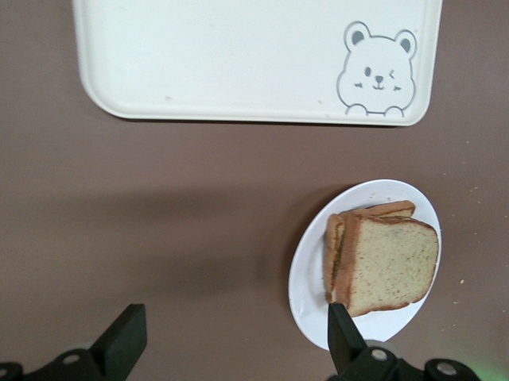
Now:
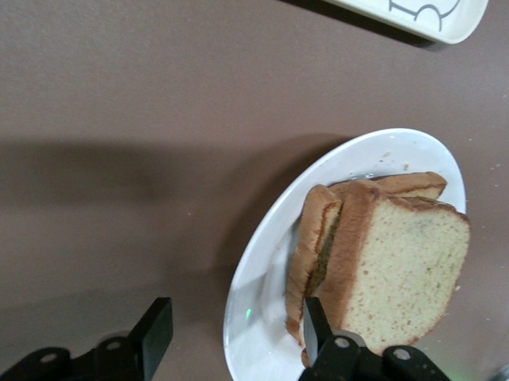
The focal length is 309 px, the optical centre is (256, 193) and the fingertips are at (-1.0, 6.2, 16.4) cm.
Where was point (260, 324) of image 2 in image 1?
[309, 293]
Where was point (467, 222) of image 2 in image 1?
[432, 229]
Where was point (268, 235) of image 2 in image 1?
[308, 242]
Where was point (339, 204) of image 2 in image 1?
[343, 223]
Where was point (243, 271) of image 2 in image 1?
[296, 262]
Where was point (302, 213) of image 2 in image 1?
[327, 229]
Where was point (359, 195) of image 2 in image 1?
[352, 218]
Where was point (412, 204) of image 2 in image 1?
[385, 220]
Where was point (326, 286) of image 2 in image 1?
[341, 266]
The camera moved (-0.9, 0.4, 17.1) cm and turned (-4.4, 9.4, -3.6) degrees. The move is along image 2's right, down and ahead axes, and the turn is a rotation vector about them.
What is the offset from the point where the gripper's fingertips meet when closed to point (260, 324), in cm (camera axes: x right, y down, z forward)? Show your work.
In image 1: (309, 293)
Lens distortion: small
Without the rotation = (309, 293) rotated by (4.4, -9.4, 3.6) degrees = (252, 268)
Parallax in y = 268 - 324 = -56 px
Pixels from centre = 268 - 193 = 75 px
Depth = (focal length * move down - pixels from centre * move ahead) / parallax = (309 * 0.4 - 75 * 17.1) / (-56) = (123.6 - 1282.5) / (-56) = -1158.9 / (-56) = 20.7 cm
Right of the camera = (x - centre x) * depth / focal length = (260 - 256) * 20.7 / 309 = 0.3 cm
Down from the camera = (y - centre y) * depth / focal length = (324 - 193) * 20.7 / 309 = 8.8 cm
From the fingertips = (right, down, depth) - fingertips = (0.3, 8.8, 20.7) - (-1.0, 6.2, 16.4) = (1.3, 2.6, 4.3) cm
Between the fingers? no
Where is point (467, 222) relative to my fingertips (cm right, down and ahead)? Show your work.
In image 1: (432, 229)
Lens distortion: small
Without the rotation = (432, 229) rotated by (4.4, -9.4, 3.6) degrees = (368, 212)
Parallax in x = 368 - 467 = -99 px
Pixels from centre = 368 - 256 = 112 px
Depth = (focal length * move right - pixels from centre * move ahead) / parallax = (309 * (-0.9) - 112 * 17.1) / (-99) = (-278.1 - 1915.2) / (-99) = -2193.3 / (-99) = 22.2 cm
Right of the camera = (x - centre x) * depth / focal length = (467 - 256) * 22.2 / 309 = 15.2 cm
Down from the camera = (y - centre y) * depth / focal length = (222 - 193) * 22.2 / 309 = 2.1 cm
From the fingertips = (right, down, depth) - fingertips = (15.2, 2.1, 22.2) - (-1.0, 6.2, 16.4) = (16.2, -4.1, 5.8) cm
Between the fingers? no
